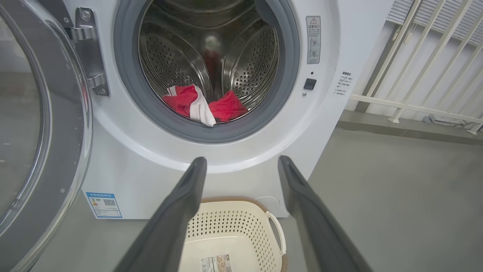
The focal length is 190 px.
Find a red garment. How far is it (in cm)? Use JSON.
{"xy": [227, 108], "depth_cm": 45.9}
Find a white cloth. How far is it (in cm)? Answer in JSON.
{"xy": [200, 112], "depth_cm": 44.7}
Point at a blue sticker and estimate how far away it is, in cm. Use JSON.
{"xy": [103, 201], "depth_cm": 46.9}
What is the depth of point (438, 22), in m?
1.011
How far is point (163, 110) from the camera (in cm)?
39.6
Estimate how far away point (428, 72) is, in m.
1.176
